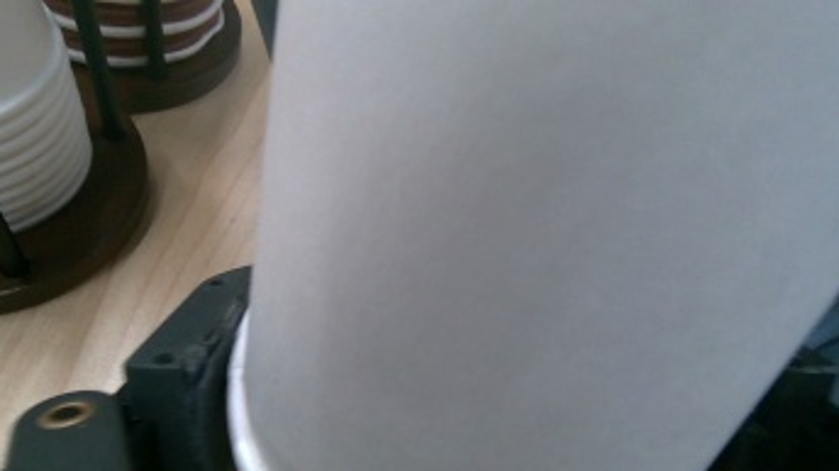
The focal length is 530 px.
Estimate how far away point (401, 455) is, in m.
0.061
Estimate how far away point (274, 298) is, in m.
0.065
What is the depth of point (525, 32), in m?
0.039
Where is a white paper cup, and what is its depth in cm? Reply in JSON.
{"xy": [559, 267], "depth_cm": 4.7}
